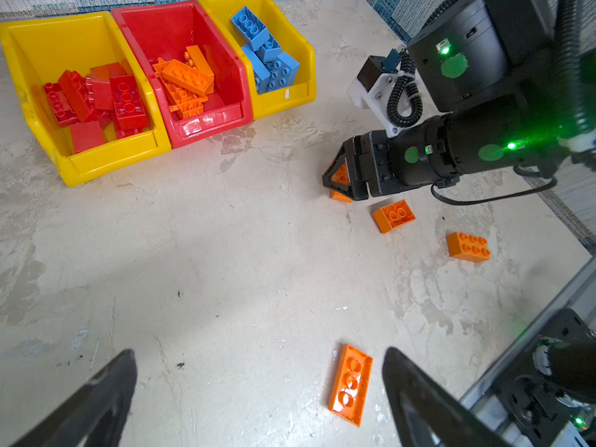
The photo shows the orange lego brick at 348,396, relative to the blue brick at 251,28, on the right.
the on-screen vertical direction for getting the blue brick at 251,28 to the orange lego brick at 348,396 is down
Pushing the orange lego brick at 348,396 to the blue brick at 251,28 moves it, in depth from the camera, farther
